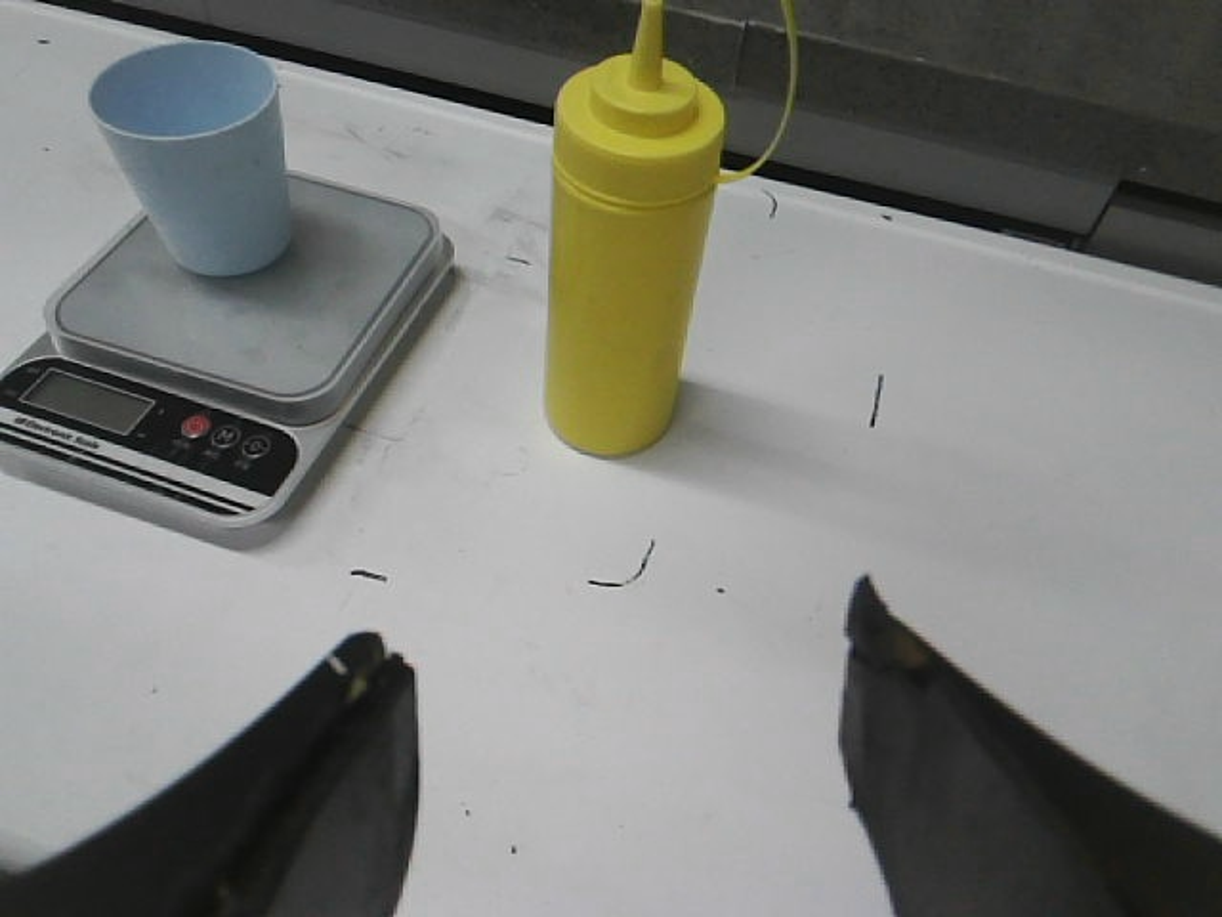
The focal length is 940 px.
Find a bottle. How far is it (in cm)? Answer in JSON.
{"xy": [638, 123], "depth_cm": 32.1}
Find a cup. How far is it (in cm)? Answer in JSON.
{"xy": [188, 109], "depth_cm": 43.1}
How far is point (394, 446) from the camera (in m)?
0.441
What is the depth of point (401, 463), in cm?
43.5
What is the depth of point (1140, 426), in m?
0.484
